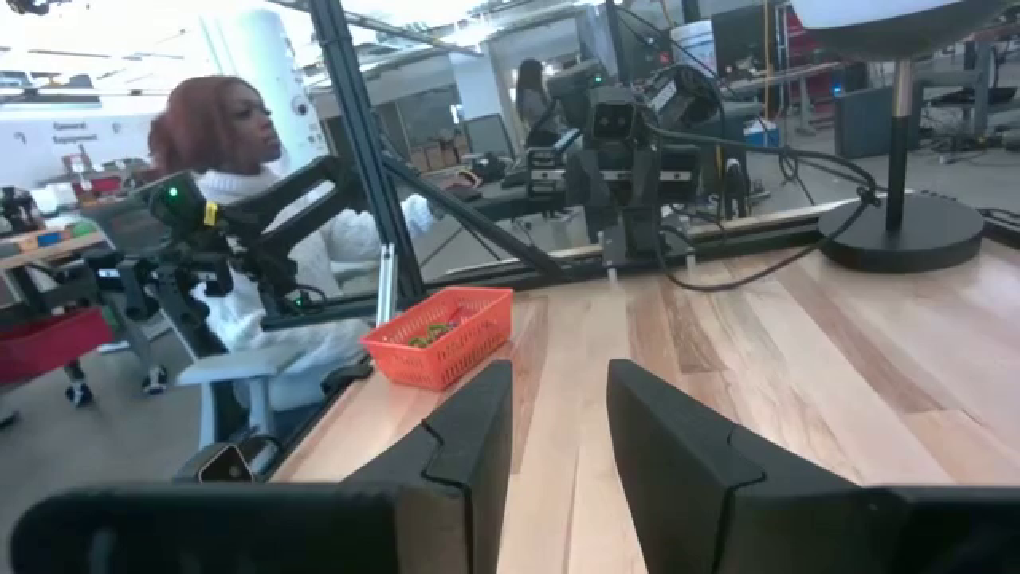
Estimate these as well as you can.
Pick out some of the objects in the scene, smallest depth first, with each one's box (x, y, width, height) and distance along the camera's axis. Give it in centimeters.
black round lamp base: [818, 195, 167, 78]; 53.8 cm
orange plastic basket: [362, 287, 151, 104]; 56.4 cm
red plastic bin: [0, 308, 113, 76]; 259.1 cm

